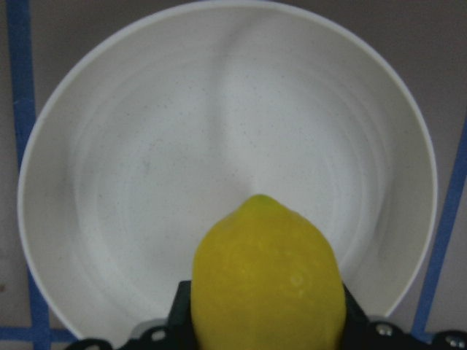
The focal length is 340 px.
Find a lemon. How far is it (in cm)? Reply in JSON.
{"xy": [268, 288], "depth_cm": 10.8}
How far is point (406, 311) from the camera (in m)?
0.217
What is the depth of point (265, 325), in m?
0.106
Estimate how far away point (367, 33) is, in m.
0.167
